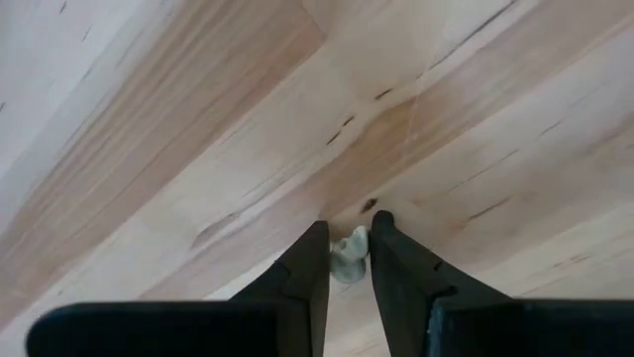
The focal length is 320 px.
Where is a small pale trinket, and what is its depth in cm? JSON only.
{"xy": [348, 255], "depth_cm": 10.2}
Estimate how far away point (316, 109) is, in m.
0.092
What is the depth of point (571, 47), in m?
0.076
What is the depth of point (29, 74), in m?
0.102
